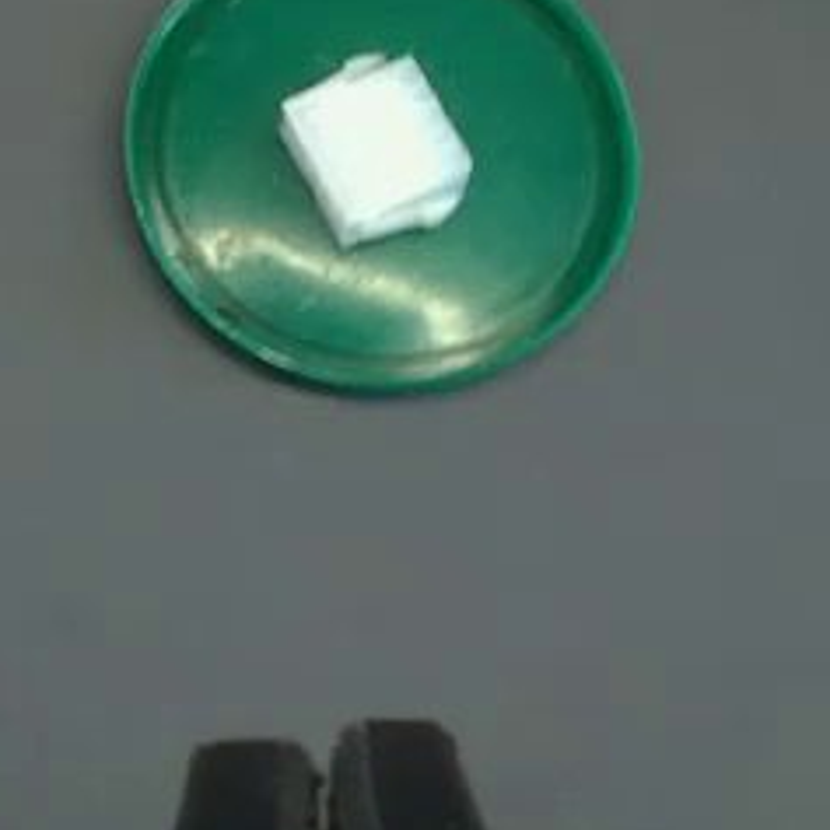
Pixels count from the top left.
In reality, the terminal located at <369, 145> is 2.7 cm wide.
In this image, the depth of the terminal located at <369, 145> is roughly 36.4 cm.
